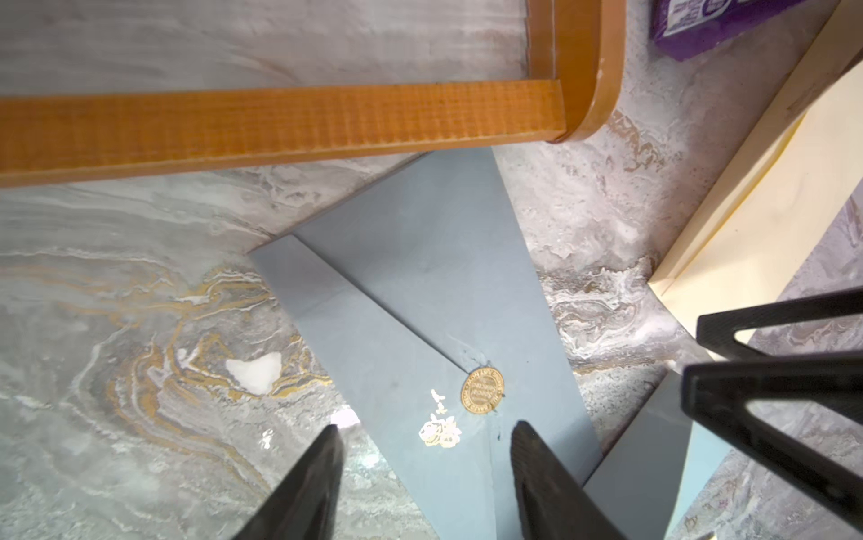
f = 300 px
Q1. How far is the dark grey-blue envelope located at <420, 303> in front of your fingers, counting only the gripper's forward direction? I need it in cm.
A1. Estimated 5.8cm.

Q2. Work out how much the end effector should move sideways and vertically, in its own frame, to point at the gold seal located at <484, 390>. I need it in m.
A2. Go 0.031m to the right and 0.042m down.

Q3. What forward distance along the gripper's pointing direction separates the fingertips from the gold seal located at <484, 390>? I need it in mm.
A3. Looks like 55mm.

